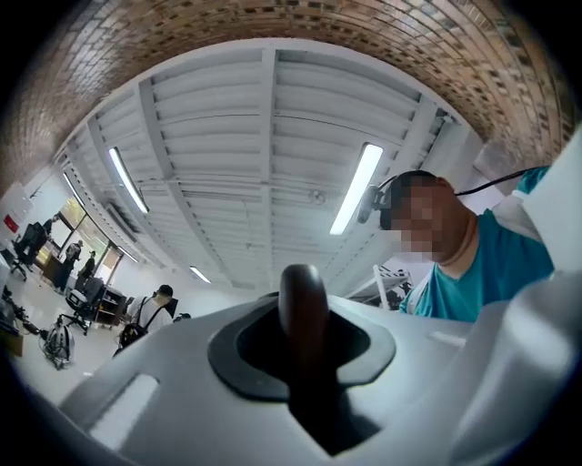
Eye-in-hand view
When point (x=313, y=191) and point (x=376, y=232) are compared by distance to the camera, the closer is point (x=313, y=191).
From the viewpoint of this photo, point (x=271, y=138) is 1.2 metres away.
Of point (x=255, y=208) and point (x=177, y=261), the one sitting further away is point (x=177, y=261).
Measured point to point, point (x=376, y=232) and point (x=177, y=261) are 5.5 metres apart.
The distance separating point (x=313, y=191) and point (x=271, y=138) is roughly 0.7 metres.
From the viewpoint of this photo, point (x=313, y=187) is 1.8 metres away.
